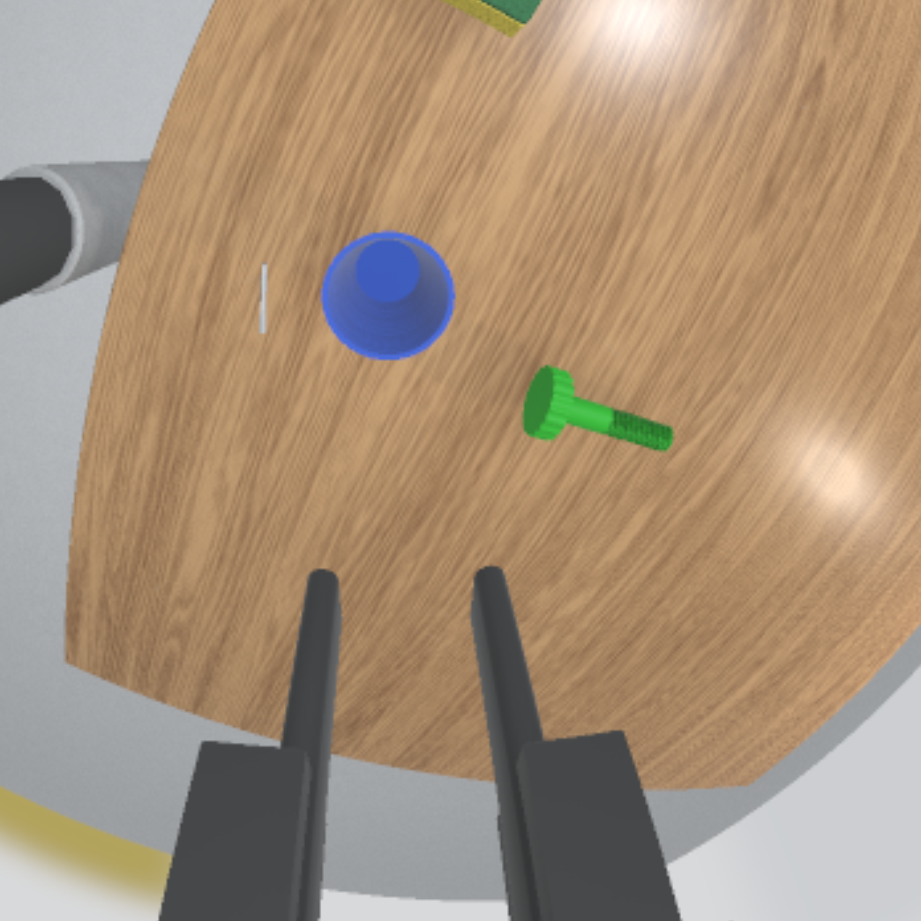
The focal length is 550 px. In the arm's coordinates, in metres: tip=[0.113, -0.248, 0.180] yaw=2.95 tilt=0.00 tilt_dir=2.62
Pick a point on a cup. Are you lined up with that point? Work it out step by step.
Cup: pixel (387, 295)
Going straight down, the gripper lands at: (392, 320)
Gap right in the image ≈ -0.003 m
Gap up in the image ≈ 0.018 m
Image right, in the arm's axes = (cos(yaw), sin(yaw)) = (cos(2.95), sin(2.95)) = (-0.982, 0.190)
Image up, in the arm's axes = (-sin(yaw), cos(yaw)) = (-0.190, -0.982)
Move = gap right * image right + gap up * image up = -0.003 * (-0.982, 0.190) + 0.018 * (-0.190, -0.982) = (0.000, -0.018) m
Target = tip + move = (0.113, -0.248) + (0.000, -0.018) = (0.113, -0.266) m
Distance to move = sqrt(0.000^2 + (-0.018)^2) = 0.018 m
Lined up (within 0.02 m)? 0.018 < 0.02, so yes
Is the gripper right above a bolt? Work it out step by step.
Bolt: pixel (557, 400)
Going straight down, the gripper lands at: (392, 320)
Gap right in the image ≈ 0.100 m
Gap up in the image ≈ -0.040 m
Image right, in the arm's axes = (cos(yaw), sin(yaw)) = (cos(2.95), sin(2.95)) = (-0.982, 0.190)
Image up, in the arm's axes = (-sin(yaw), cos(yaw)) = (-0.190, -0.982)
Move = gap right * image right + gap up * image up = 0.100 * (-0.982, 0.190) + (-0.040) * (-0.190, -0.982) = (-0.091, 0.058) m
Target = tip + move = (0.113, -0.248) + (-0.091, 0.058) = (0.022, -0.190) m
Distance to move = sqrt((-0.091)^2 + 0.058^2) = 0.108 m
Lined up (within 0.02 m)? 0.108 >= 0.02, so no
